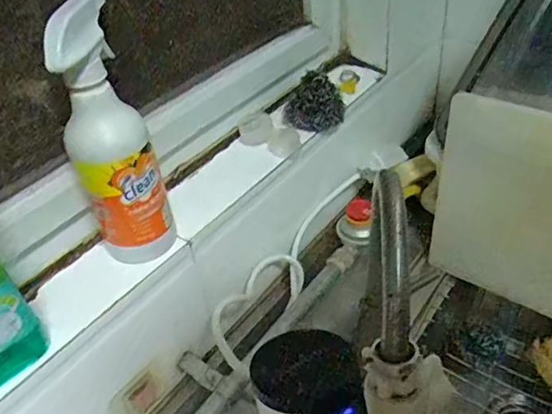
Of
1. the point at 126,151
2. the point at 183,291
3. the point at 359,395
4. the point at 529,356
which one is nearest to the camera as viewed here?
the point at 359,395

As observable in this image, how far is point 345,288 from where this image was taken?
672 mm

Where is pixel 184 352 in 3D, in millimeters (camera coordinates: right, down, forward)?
(-98, 157, 584)

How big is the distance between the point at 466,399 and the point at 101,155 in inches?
23.16

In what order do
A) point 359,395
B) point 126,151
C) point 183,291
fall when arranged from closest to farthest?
point 359,395, point 126,151, point 183,291

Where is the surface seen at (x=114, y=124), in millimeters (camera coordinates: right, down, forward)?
(-127, -65, 422)

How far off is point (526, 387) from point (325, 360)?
0.520 metres

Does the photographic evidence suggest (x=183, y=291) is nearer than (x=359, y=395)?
No

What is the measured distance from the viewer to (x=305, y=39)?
2.217ft

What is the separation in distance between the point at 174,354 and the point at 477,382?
430 mm

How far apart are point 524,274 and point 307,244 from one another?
0.290 m

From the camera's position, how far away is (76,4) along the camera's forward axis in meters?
0.391

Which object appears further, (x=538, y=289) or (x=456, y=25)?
(x=456, y=25)

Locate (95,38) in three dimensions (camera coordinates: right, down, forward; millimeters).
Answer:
(-136, -128, 404)

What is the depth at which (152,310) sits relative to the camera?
0.574 metres

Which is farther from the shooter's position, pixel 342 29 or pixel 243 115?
pixel 342 29

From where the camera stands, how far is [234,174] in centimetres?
64.2

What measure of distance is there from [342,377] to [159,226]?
23.6 centimetres

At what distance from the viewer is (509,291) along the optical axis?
68.1 centimetres

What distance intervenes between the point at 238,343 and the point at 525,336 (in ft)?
1.325

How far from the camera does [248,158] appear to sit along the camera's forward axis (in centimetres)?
63.1

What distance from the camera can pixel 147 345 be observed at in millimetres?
583

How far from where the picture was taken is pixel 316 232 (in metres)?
0.752
